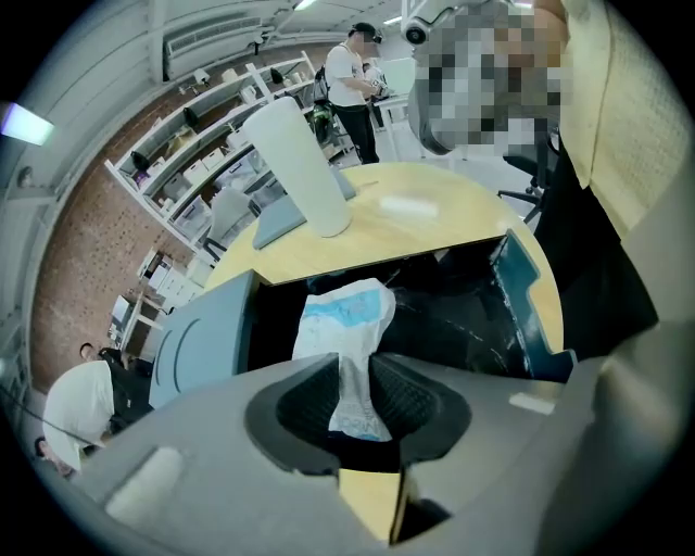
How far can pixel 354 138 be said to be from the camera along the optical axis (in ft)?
4.520

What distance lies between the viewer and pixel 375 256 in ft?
0.619

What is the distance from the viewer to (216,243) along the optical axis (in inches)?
42.42

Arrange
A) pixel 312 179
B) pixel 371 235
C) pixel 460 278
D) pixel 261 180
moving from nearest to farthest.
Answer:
pixel 460 278 → pixel 312 179 → pixel 371 235 → pixel 261 180

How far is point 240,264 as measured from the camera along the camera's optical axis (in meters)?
0.300

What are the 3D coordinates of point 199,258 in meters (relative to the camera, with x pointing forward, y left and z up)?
(1.651, 1.906, 0.198)

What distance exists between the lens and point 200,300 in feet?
0.507

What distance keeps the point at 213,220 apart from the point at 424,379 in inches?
61.32

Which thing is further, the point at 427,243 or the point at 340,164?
the point at 340,164

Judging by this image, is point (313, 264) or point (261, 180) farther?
point (261, 180)

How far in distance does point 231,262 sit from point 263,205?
2.197 meters

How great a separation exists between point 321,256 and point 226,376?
0.171 meters

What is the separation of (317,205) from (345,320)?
150 mm

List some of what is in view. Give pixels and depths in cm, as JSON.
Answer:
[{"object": "packet", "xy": [345, 321], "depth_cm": 11.5}]

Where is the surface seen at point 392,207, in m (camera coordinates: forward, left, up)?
(0.226, -0.063, 0.098)

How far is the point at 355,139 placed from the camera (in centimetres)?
138.8

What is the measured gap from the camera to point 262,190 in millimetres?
1921

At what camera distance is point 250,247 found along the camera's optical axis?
323mm
